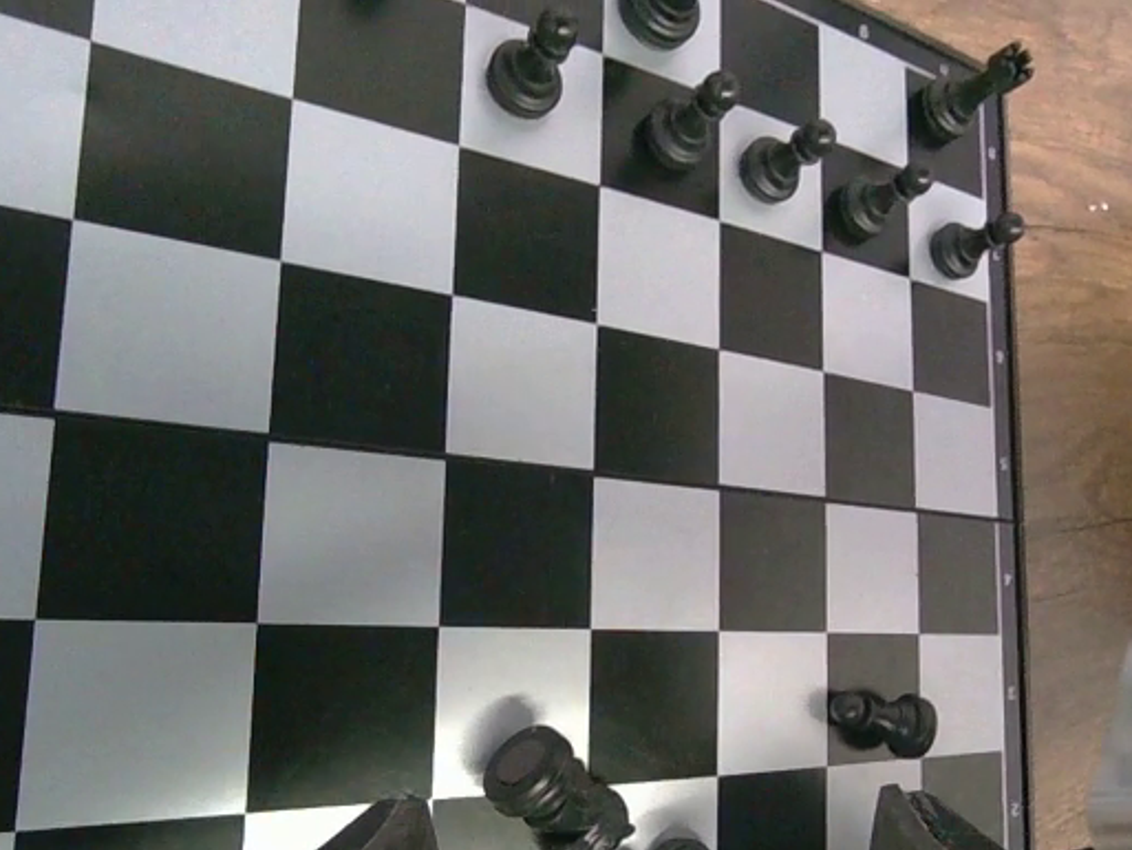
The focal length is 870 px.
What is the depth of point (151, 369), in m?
0.143
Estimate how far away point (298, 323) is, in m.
0.155
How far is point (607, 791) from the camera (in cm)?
16.9
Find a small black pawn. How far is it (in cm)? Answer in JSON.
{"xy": [771, 164], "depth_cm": 20.3}
